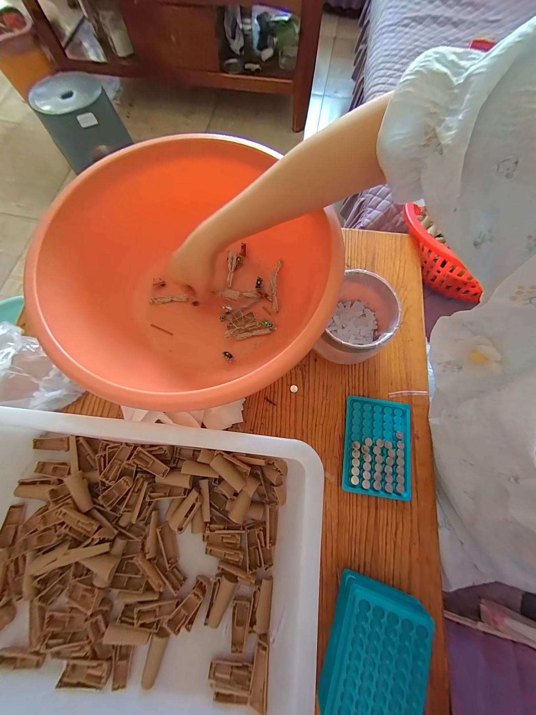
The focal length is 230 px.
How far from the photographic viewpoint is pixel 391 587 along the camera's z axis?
29.7 centimetres

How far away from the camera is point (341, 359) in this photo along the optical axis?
0.346 metres

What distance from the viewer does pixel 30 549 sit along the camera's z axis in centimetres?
29.3

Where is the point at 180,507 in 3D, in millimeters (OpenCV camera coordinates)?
(-113, 193, 302)

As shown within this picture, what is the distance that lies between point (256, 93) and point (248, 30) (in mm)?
341

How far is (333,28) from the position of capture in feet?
4.767

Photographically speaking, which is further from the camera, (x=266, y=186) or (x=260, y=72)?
(x=260, y=72)

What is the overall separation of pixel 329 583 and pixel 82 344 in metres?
0.424

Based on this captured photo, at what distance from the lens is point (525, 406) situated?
0.558 feet

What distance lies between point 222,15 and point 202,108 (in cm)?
32.8

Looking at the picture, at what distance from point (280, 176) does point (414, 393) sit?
34.7cm

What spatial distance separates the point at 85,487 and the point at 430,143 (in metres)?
0.503

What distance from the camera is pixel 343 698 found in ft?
0.793

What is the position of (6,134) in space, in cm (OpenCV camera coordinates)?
(-129.7, -110.7, 116.1)

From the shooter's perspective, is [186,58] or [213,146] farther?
[186,58]

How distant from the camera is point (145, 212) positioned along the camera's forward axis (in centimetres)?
34.7

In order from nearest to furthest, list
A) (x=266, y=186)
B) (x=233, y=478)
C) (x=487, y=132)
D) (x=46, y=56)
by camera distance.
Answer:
(x=487, y=132) → (x=266, y=186) → (x=233, y=478) → (x=46, y=56)

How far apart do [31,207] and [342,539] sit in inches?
66.88

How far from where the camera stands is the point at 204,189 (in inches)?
13.69

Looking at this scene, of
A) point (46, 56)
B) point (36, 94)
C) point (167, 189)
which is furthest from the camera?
point (46, 56)

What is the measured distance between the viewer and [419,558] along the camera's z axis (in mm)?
312

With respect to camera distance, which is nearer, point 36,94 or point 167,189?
point 167,189

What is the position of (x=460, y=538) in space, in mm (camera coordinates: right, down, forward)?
(276, 260, 336)
